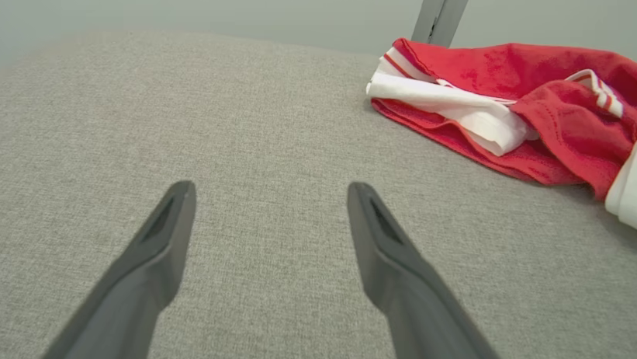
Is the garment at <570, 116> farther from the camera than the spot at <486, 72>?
No
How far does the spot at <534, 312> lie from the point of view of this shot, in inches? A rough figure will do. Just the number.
8
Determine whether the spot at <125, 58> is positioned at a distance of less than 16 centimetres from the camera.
No
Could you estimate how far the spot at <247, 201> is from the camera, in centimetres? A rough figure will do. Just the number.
22
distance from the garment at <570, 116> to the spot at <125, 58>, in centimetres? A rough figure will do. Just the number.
37
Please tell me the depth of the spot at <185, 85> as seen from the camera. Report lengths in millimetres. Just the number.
315
